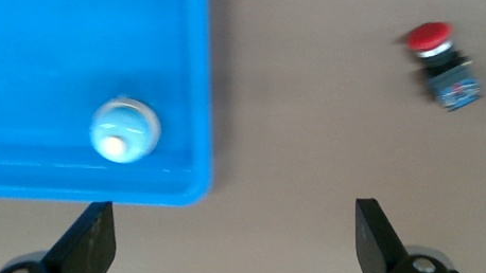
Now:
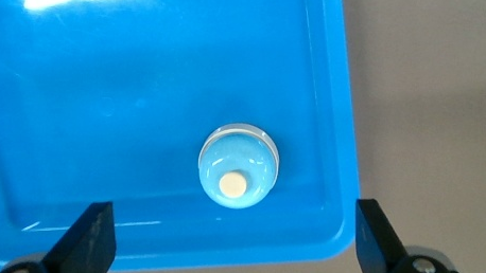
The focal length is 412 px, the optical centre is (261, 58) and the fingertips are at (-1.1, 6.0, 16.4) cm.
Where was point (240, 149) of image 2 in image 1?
[123, 120]
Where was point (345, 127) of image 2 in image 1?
[202, 112]
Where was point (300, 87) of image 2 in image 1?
[177, 76]
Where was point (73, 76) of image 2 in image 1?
out of view
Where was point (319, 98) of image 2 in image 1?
[190, 87]
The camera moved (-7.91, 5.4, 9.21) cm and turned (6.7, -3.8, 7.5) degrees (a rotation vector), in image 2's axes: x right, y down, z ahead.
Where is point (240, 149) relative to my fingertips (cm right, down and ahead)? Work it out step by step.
In image 1: (123, 120)
Lens distortion: small
With the camera's turn undone = (123, 120) rotated by (-6.7, 3.8, -7.5) degrees = (162, 185)
Disparity in x = 162 − 240 = -78 px
Pixels from centre = 162 − 261 = -99 px
Depth = (focal length × move right − pixels from centre × move ahead) / disparity = (412 × (-7.91) − (-99) × 9.21) / (-78) = (-3258.92 − (-911.79)) / (-78) = -2347.13 / (-78) = 30.1 cm
Right of the camera = (x − centre x) × depth / focal length = (240 − 261) × 30.1 / 412 = -1.5 cm
Down from the camera = (y − centre y) × depth / focal length = (149 − 58) × 30.1 / 412 = 6.6 cm
From the fingertips = (right, down, depth) − fingertips = (-1.5, 6.6, 30.1) − (-1.1, 6.0, 16.4) = (-0.4, 0.6, 13.7) cm
Between the fingers? no
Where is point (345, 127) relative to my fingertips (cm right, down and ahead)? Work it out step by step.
In image 1: (202, 112)
Lens distortion: small
With the camera's turn undone = (202, 112) rotated by (-6.7, 3.8, -7.5) degrees = (239, 167)
Disparity in x = 239 − 345 = -106 px
Pixels from centre = 239 − 261 = -22 px
Depth = (focal length × move right − pixels from centre × move ahead) / disparity = (412 × (-7.91) − (-22) × 9.21) / (-106) = (-3258.92 − (-202.62)) / (-106) = -3056.3 / (-106) = 28.8 cm
Right of the camera = (x − centre x) × depth / focal length = (345 − 261) × 28.8 / 412 = 5.9 cm
Down from the camera = (y − centre y) × depth / focal length = (127 − 58) × 28.8 / 412 = 4.8 cm
From the fingertips = (right, down, depth) − fingertips = (5.9, 4.8, 28.8) − (-1.1, 6.0, 16.4) = (7.0, -1.2, 12.4) cm
Between the fingers? no
